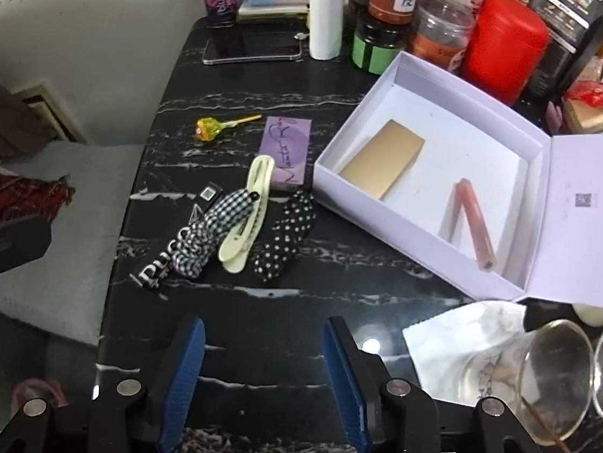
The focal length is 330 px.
Which direction, right or left, would a robot push the gold card to get it to the polka-dot hair clip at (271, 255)? Answer in JSON.
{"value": "left"}

Is a gripper opening of 1.6 cm too small to fit around the polka-dot hair clip? Answer in JSON.
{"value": true}

Moving the polka-dot hair clip toward the gold card: up or down, as seen in the picture? Answer in JSON.
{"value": "up"}

